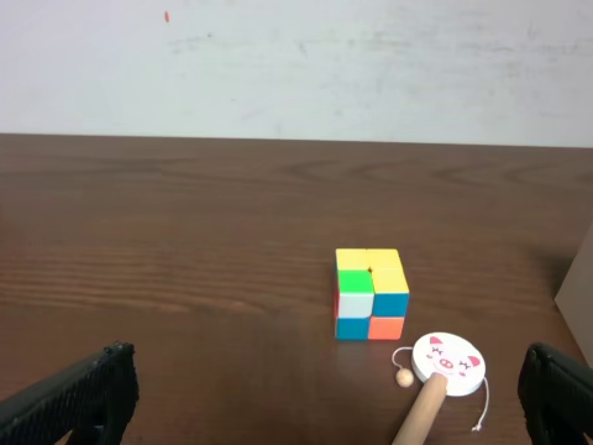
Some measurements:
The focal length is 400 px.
Which gripper-frame move puts the fingers right at the wooden stick? Roughly is fine.
Answer: The three-part move needed to put the fingertips on the wooden stick is 3 in right, 6 in down and 4 in forward.
What's the approach distance from the fingertips to the multicoloured cube? Roughly is fine.
Answer: The approach depth from the fingertips to the multicoloured cube is about 6 in.
Is it a move to the right to line the TCP up with the multicoloured cube?
Answer: yes
